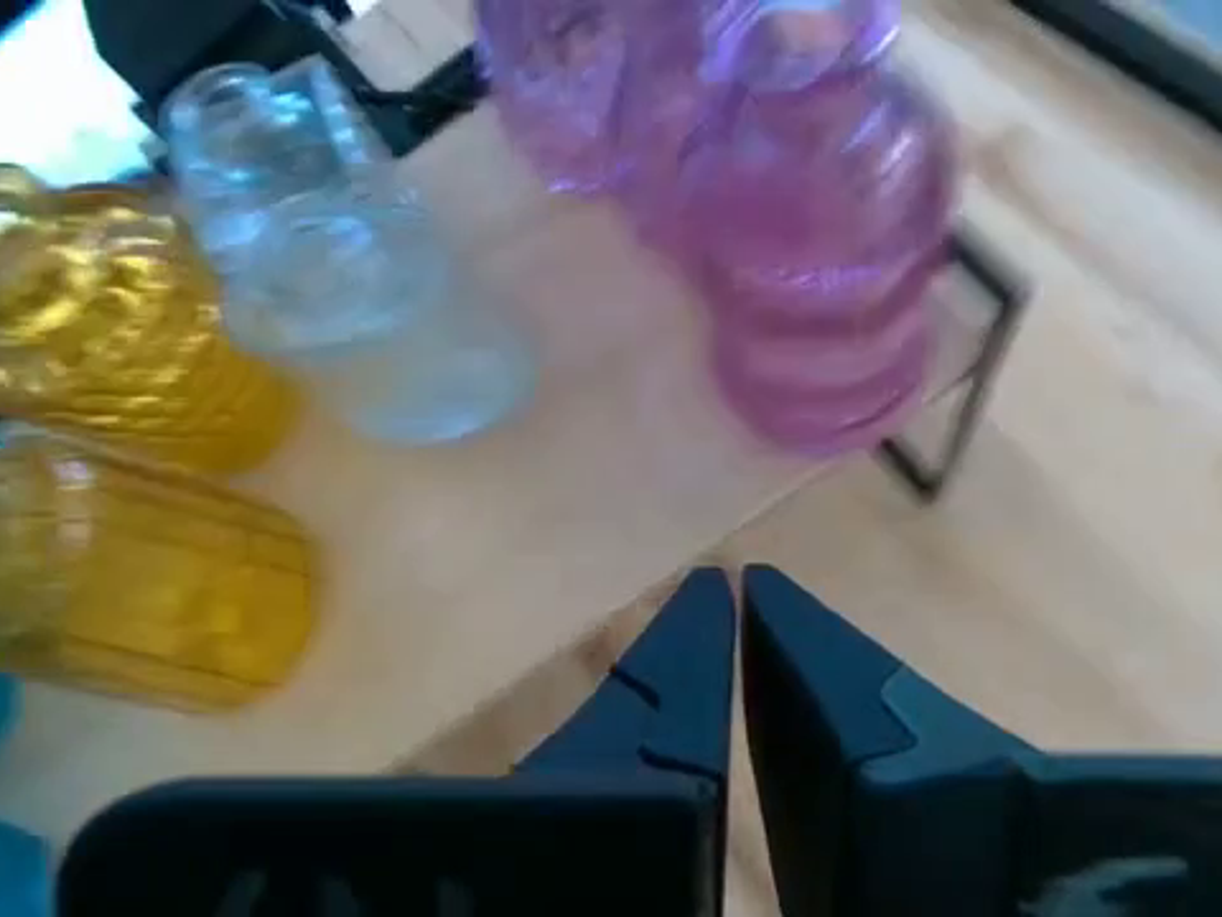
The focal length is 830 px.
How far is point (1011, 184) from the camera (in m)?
0.426
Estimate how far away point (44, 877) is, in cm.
25.2
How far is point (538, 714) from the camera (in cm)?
38.2
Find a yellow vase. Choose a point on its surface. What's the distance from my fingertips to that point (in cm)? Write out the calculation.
Where the fingertips would meet: pixel (730, 599), depth ≈ 10.9 cm
Yellow vase: pixel (80, 569), depth ≈ 19.0 cm
Forward = object depth − fingertip depth = 19.0 − 10.9 = 8.1 cm
Right of the fingertips ≈ -14.3 cm
Down from the fingertips ≈ 0.7 cm
Distance = √(forward² + right² + down²) = √(8.1² + (-14.3)² + 0.7²) = 16.4 cm
